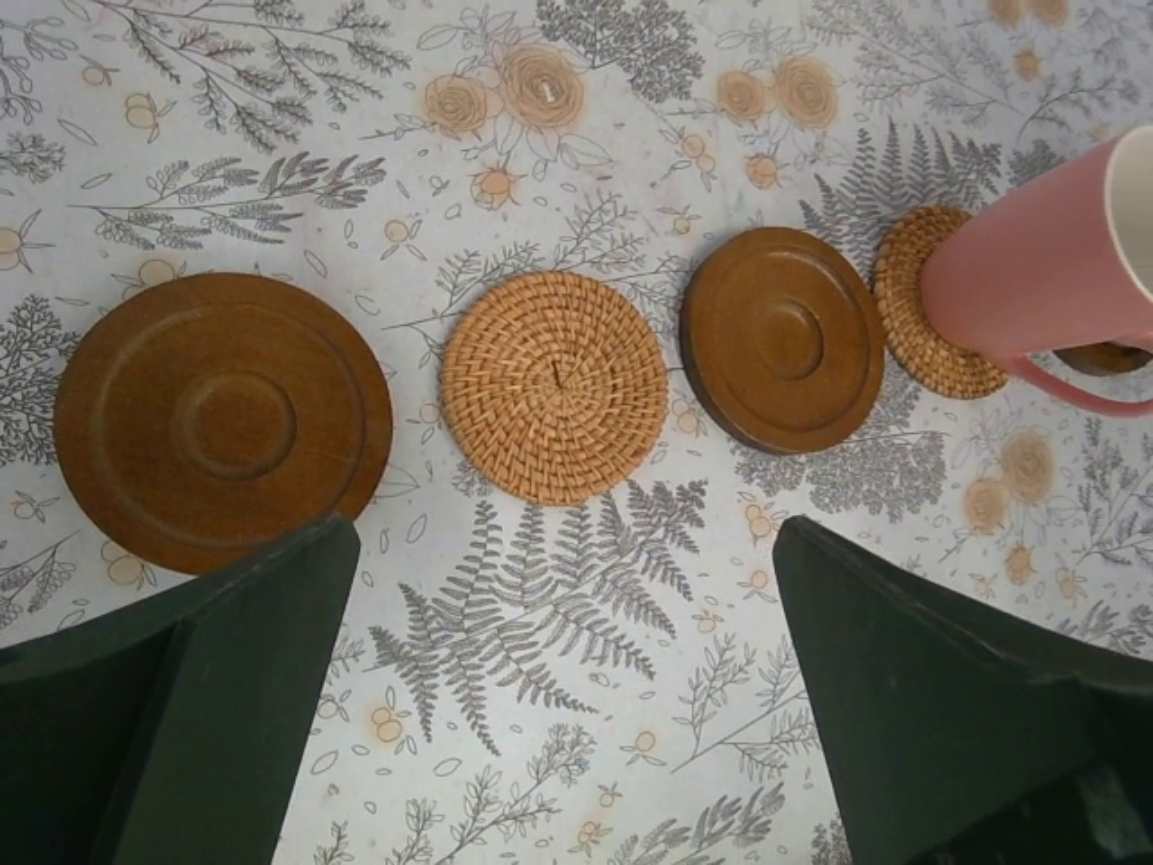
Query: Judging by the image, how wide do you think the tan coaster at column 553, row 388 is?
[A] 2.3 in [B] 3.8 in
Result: B
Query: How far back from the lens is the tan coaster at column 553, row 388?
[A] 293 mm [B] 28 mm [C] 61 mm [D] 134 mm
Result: A
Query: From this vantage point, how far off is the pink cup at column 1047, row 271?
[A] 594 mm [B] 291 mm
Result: B
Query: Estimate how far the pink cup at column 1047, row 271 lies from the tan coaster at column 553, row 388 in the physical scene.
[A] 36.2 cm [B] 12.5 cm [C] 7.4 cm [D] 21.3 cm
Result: D
